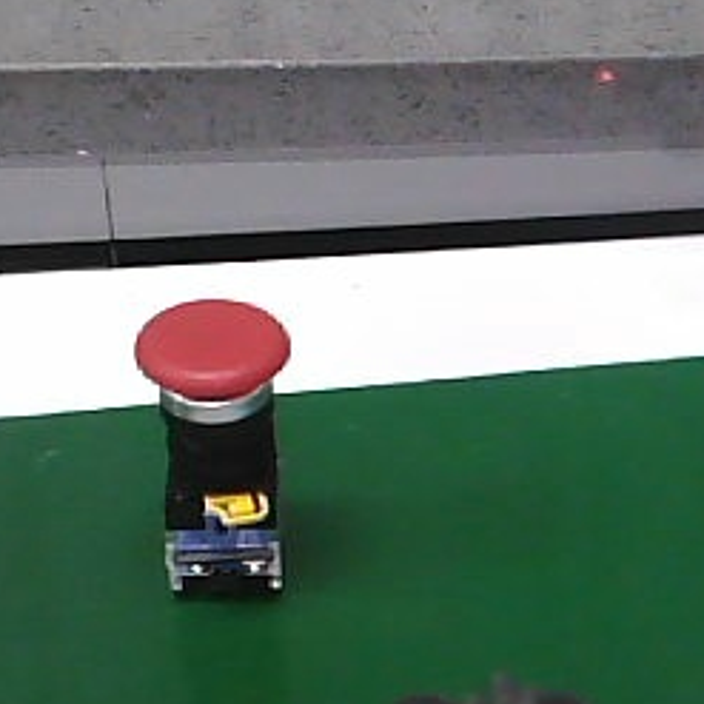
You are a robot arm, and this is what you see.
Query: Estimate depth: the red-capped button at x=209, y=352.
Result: 345 millimeters
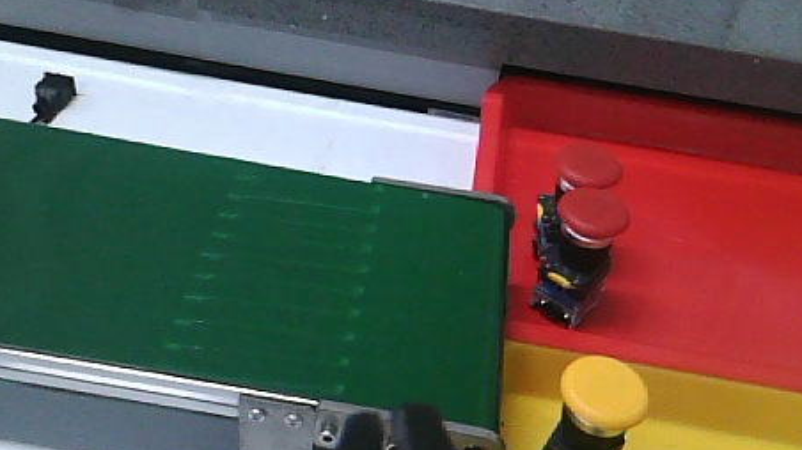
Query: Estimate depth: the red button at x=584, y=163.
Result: 494 millimeters
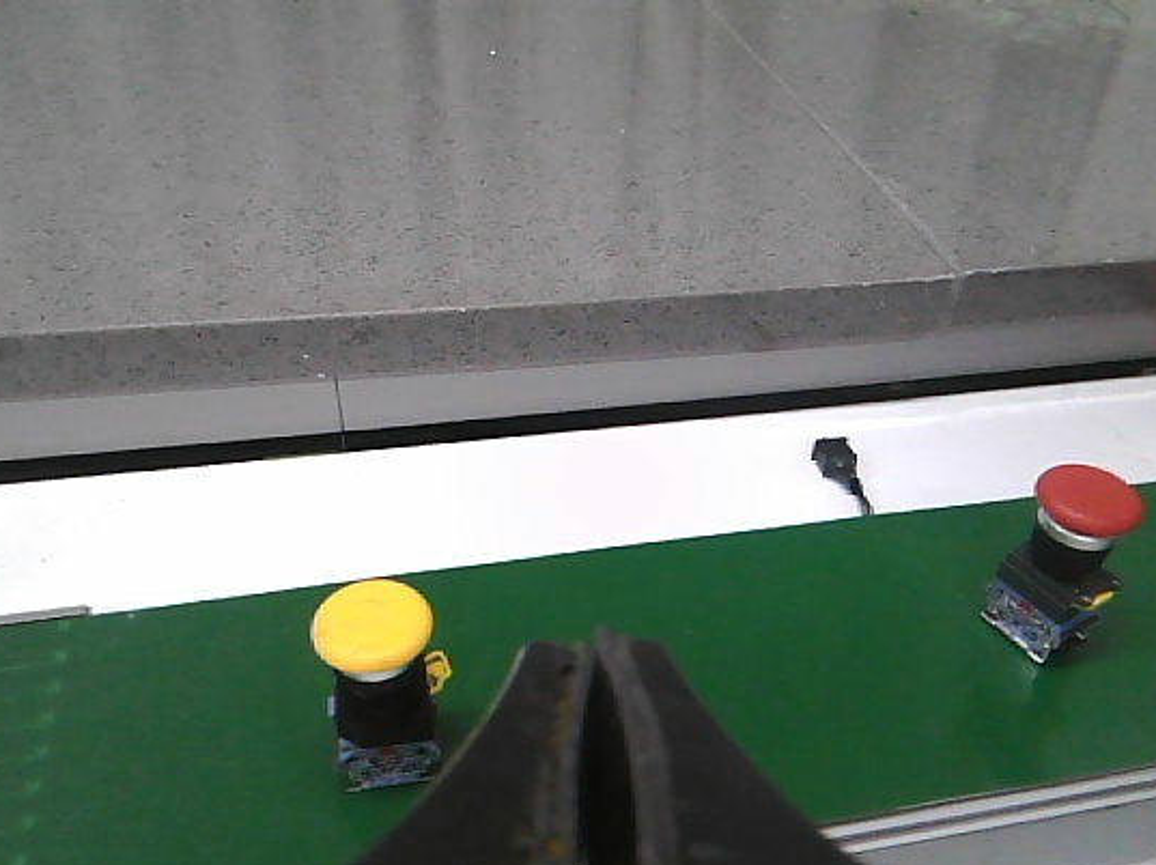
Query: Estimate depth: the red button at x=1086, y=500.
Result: 401 millimeters
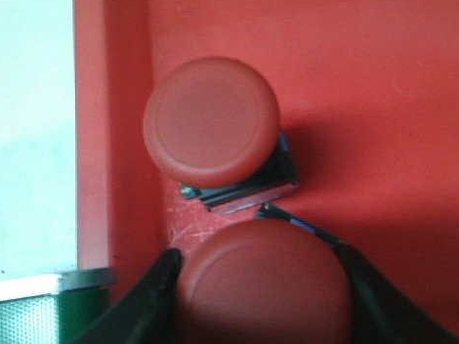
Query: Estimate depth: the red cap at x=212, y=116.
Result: 136 millimeters
